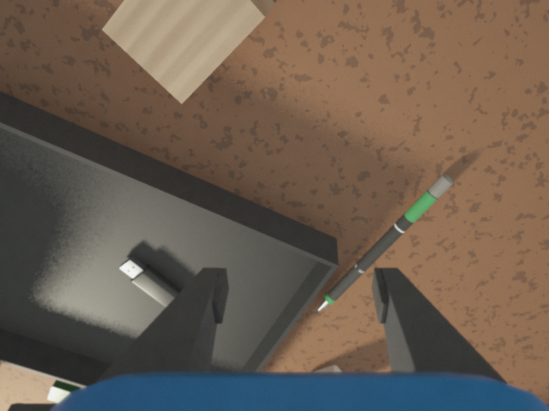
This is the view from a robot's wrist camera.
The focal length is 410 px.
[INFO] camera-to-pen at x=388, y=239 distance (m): 0.259
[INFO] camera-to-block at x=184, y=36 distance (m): 0.167
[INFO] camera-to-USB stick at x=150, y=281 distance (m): 0.289
